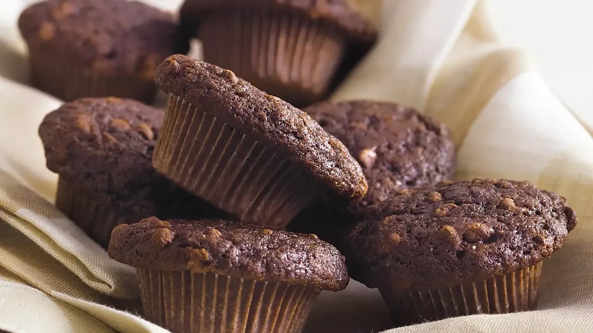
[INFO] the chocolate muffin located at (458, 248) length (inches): 3.0
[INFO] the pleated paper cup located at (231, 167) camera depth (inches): 12.7
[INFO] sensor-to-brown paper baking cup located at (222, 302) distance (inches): 11.4
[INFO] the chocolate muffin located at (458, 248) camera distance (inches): 11.6
